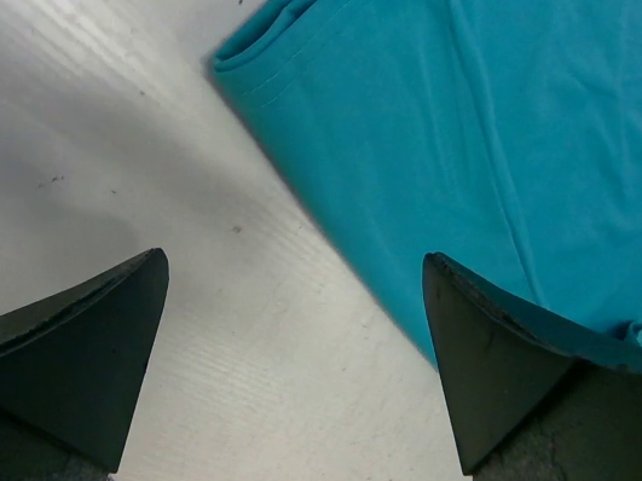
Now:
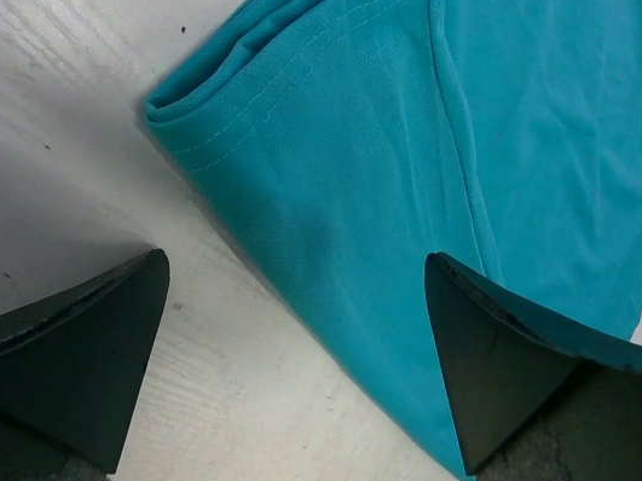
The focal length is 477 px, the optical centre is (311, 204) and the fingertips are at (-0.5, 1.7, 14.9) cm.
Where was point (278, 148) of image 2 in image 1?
[316, 96]
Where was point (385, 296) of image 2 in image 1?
[413, 238]
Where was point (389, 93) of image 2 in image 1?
[411, 54]
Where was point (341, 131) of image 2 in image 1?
[369, 84]
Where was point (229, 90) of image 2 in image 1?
[276, 46]
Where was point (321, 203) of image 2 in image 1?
[353, 147]
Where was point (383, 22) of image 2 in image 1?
out of view
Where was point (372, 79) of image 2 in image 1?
[396, 40]
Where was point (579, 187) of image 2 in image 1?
[605, 149]
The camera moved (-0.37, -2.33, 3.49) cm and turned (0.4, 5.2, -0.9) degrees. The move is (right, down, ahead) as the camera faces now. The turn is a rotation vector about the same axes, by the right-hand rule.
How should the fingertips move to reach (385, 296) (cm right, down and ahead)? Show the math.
Same point in image 1: (413, 238)
Lens distortion: small
Corrected for the turn = (413, 238) rotated by (-0.4, -5.2, 0.9) degrees = (368, 242)
Shift in y = 242 − 296 = -54 px
Pixels from centre = 242 − 204 = 38 px
Depth = (focal length × move down − pixels from centre × move ahead) ÷ shift = (477 × (-2.33) − 38 × 3.49) ÷ (-54) = (-1111.41 − 132.62) ÷ (-54) = -1244.03 ÷ (-54) = 23.0 cm
Right of the camera = (x − centre x) × depth ÷ focal length = (385 − 311) × 23.0 ÷ 477 = 3.6 cm
Down from the camera = (y − centre y) × depth ÷ focal length = (296 − 204) × 23.0 ÷ 477 = 4.4 cm
Offset = (right, down, depth) − fingertips = (3.6, 4.4, 23.0) − (-0.5, 1.7, 14.9) = (4.1, 2.7, 8.1) cm
Is that point where the fingertips would close? no
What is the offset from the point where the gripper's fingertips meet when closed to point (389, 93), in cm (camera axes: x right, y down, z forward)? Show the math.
Same point in image 1: (411, 54)
Lens distortion: small
Corrected for the turn = (411, 54) rotated by (-0.4, -5.2, 0.9) degrees = (369, 61)
Shift in y = 61 − 93 = -32 px
Pixels from centre = 61 − 204 = -143 px
Depth = (focal length × move down − pixels from centre × move ahead) ÷ shift = (477 × (-2.33) − (-143) × 3.49) ÷ (-32) = (-1111.41 − (-499.07)) ÷ (-32) = -612.34 ÷ (-32) = 19.1 cm
Right of the camera = (x − centre x) × depth ÷ focal length = (389 − 311) × 19.1 ÷ 477 = 3.1 cm
Down from the camera = (y − centre y) × depth ÷ focal length = (93 − 204) × 19.1 ÷ 477 = -4.4 cm
Offset = (right, down, depth) − fingertips = (3.1, -4.4, 19.1) − (-0.5, 1.7, 14.9) = (3.6, -6.1, 4.2) cm
Is that point where the fingertips would close? no
